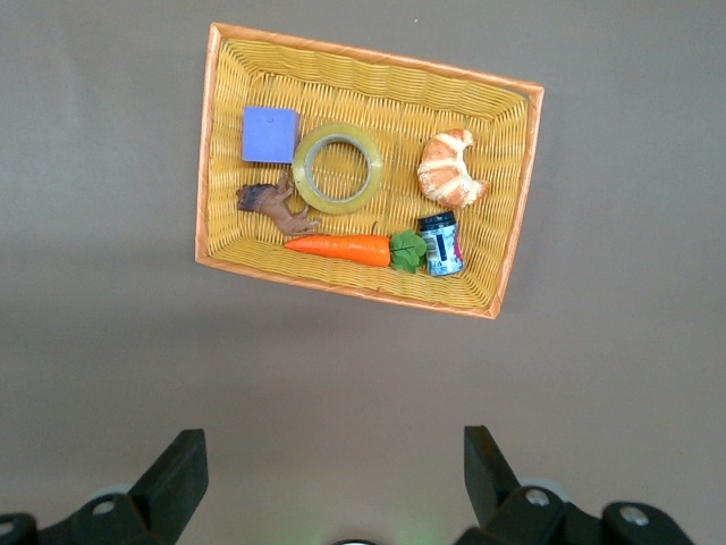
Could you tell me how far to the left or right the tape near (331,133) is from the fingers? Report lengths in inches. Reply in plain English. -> Lining my fingers up with the tape near (331,133) takes a sideways move of 1.1 inches to the left.
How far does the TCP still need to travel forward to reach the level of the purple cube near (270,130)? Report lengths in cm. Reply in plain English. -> In the pointing direction, the distance still to close between the jaws and the purple cube near (270,130) is 37.3 centimeters.
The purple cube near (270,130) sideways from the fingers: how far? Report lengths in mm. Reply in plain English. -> To line the gripper up with the purple cube near (270,130), it needs to move 97 millimeters to the left.
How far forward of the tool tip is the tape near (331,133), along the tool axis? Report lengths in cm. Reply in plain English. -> The forward offset of the tape near (331,133) from the gripper's fingertips along the tool axis is 40.3 centimeters.
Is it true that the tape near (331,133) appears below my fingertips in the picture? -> No.
